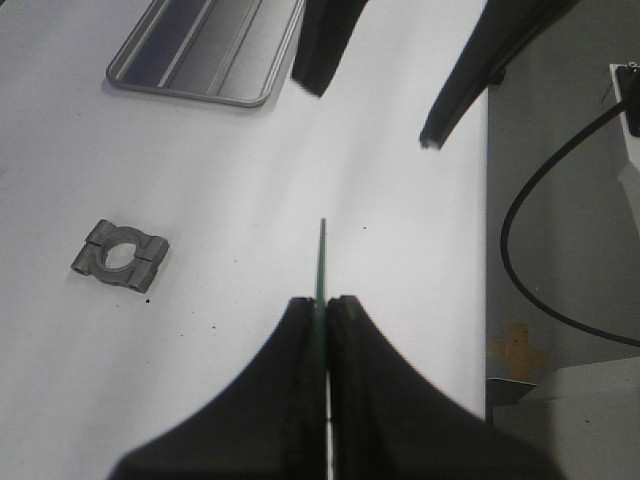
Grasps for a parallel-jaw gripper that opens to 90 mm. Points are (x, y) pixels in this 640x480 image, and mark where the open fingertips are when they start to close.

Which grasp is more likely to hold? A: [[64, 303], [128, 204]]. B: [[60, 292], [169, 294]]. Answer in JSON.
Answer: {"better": "A", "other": "slips"}

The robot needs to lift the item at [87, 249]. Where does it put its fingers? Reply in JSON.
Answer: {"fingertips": [[98, 300], [146, 221]]}

